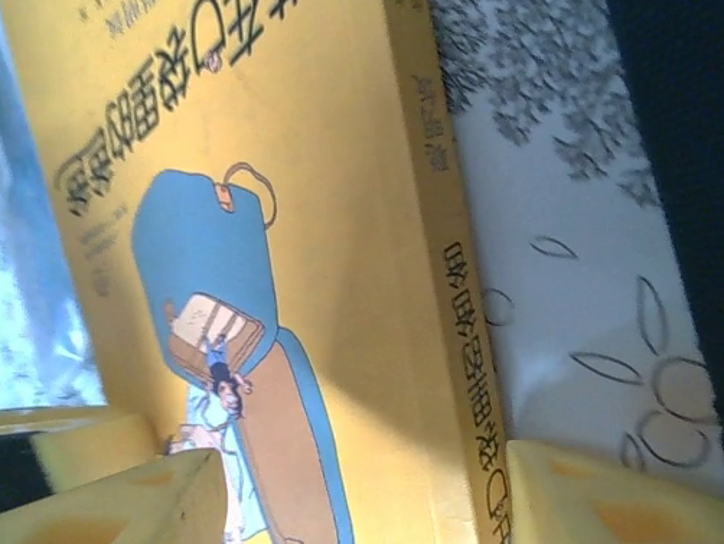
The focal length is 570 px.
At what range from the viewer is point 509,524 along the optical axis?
0.09 meters

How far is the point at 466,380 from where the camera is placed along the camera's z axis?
0.305 feet

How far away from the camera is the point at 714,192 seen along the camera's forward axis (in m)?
0.07

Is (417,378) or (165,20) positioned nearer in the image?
(417,378)

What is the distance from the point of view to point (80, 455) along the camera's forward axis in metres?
0.14

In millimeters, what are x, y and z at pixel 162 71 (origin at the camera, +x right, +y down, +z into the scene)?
(-47, -47, 129)

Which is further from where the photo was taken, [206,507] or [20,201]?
[20,201]

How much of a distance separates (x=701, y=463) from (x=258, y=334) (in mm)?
83

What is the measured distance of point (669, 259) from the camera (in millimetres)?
78

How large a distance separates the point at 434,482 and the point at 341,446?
0.072 ft

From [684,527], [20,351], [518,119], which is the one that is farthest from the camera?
[20,351]

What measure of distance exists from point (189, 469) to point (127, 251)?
3.65 inches

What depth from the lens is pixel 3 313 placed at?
0.32m

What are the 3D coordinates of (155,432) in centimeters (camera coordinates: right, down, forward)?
(-6.1, 4.7, 16.4)

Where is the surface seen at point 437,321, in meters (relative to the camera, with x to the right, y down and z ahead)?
(0.012, 0.008, 0.091)

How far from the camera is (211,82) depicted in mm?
118

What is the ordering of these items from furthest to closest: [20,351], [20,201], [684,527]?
[20,351] > [20,201] > [684,527]

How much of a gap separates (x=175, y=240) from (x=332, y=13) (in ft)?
0.23

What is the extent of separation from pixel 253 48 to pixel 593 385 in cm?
8.6

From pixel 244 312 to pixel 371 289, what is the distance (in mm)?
39

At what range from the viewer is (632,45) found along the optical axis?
0.249 ft

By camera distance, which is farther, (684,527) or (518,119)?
(518,119)

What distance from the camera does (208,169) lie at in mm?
124
